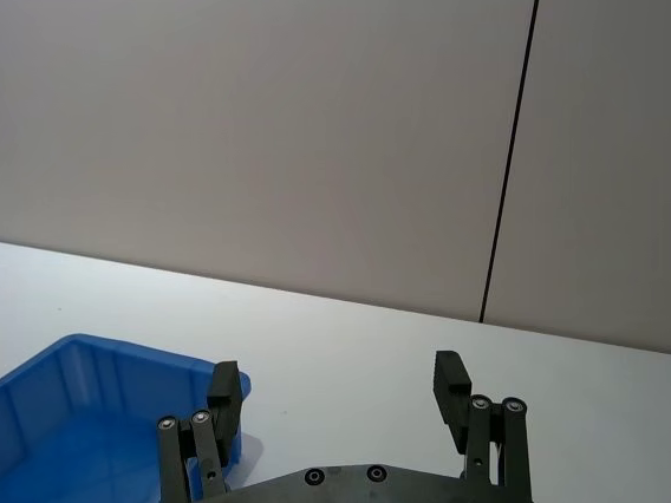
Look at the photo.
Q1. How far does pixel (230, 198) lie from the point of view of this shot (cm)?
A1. 61.5 centimetres

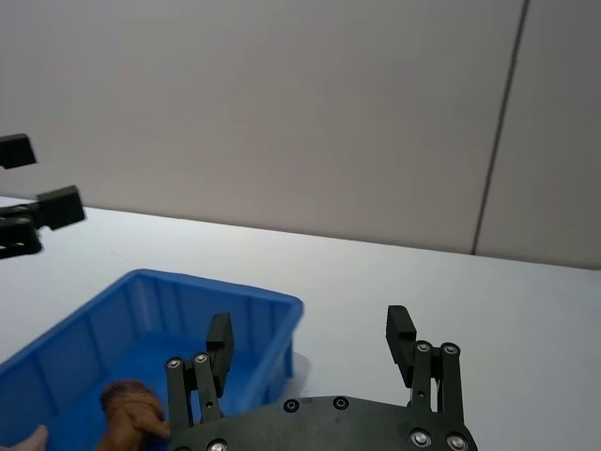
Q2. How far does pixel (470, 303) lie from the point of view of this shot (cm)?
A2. 42.7 centimetres

